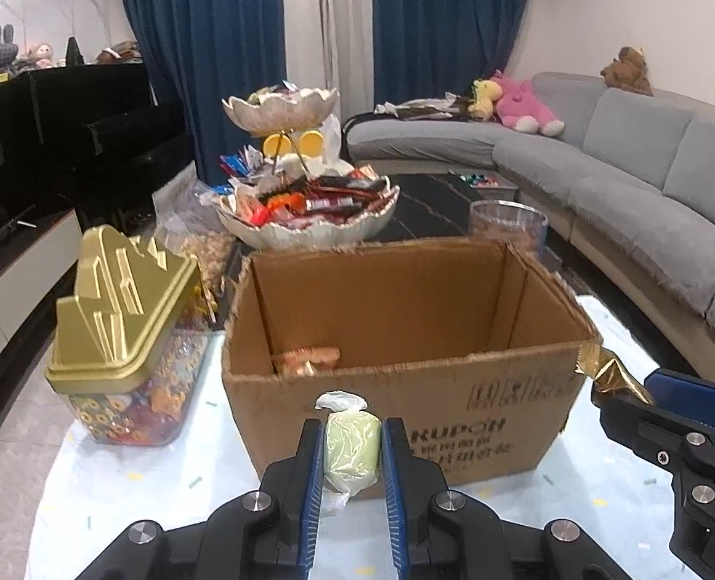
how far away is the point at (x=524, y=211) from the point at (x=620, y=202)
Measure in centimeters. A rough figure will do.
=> 81 cm
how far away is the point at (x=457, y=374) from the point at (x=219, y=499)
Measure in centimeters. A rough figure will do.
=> 23 cm
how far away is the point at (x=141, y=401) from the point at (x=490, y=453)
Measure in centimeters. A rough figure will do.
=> 30 cm
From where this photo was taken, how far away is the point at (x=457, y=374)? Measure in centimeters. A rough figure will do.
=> 20 cm
